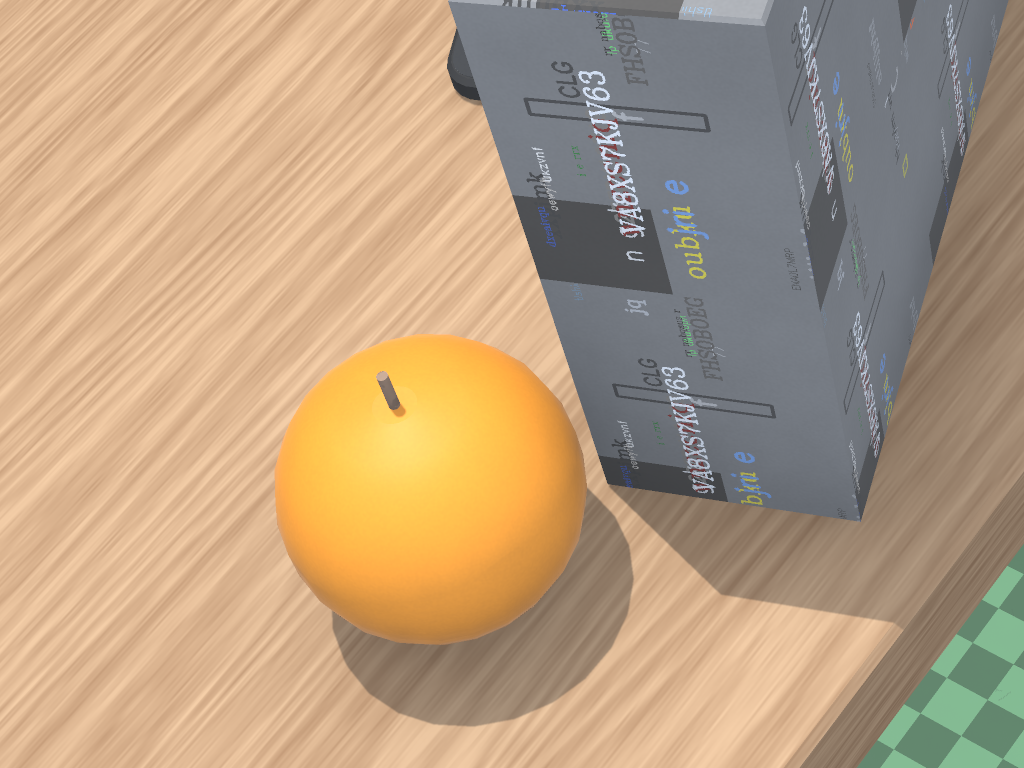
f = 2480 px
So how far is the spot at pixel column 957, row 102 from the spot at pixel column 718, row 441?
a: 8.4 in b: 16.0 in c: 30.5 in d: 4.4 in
d
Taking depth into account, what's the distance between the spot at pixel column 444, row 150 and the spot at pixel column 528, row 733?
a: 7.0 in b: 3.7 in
a
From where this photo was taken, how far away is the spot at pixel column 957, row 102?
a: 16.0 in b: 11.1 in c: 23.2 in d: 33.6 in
c
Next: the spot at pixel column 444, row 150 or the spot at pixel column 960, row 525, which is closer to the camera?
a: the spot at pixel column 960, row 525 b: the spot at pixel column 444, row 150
a
